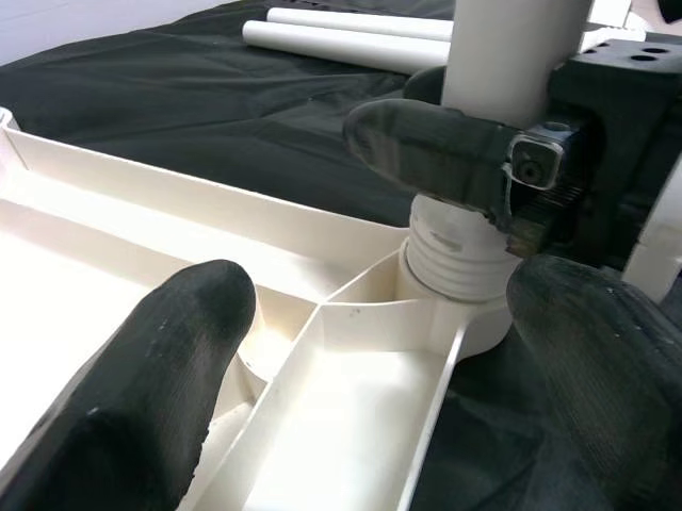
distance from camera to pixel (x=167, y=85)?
About 44.4 centimetres from the camera.
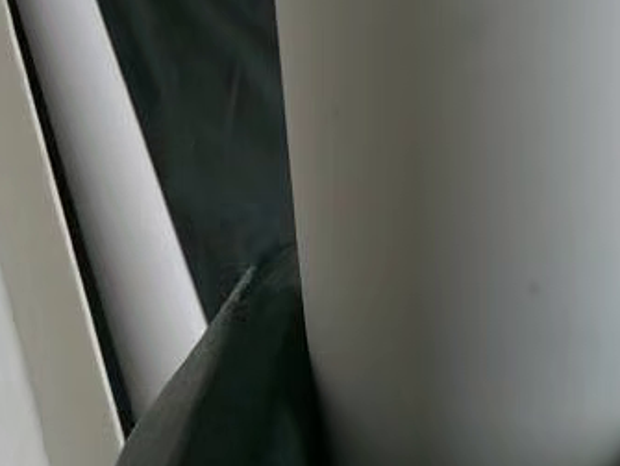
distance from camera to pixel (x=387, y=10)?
About 5.4 centimetres from the camera.
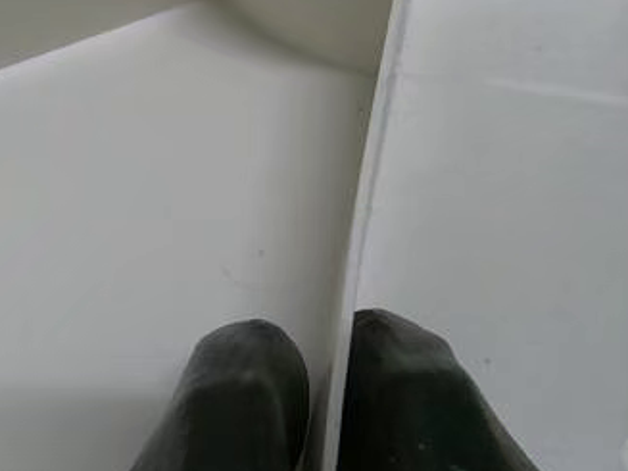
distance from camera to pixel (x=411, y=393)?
About 7.1 centimetres from the camera.
